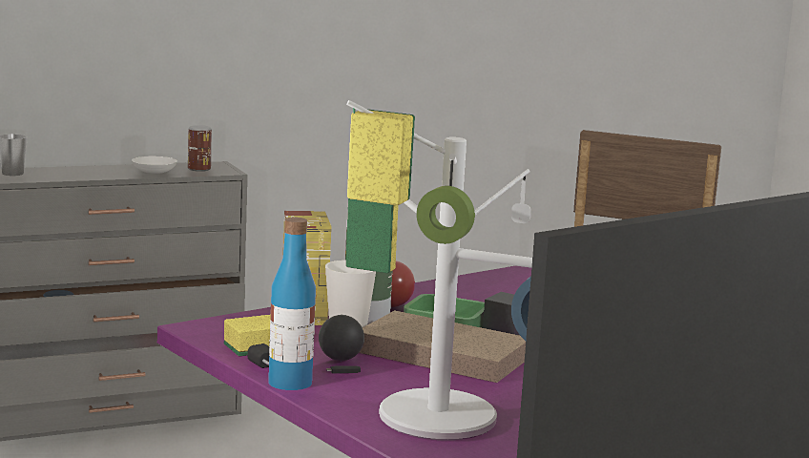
Q: Estimate depth: pixel 302,270.
A: That's 1.79 meters.
Q: What's the straight distance from the bottle located at 292,313 over to the ball located at 341,337?
A: Somewhere around 0.14 meters.
Q: What's the length of the vector from pixel 464,369 to the plug located at 344,369?
A: The distance is about 0.17 meters.
Q: Distance from pixel 176,148 to pixel 403,278?
A: I'd say 2.28 meters.
Q: Is the plug located at 344,369 nearer than 1 meter to the camera or not?
A: No
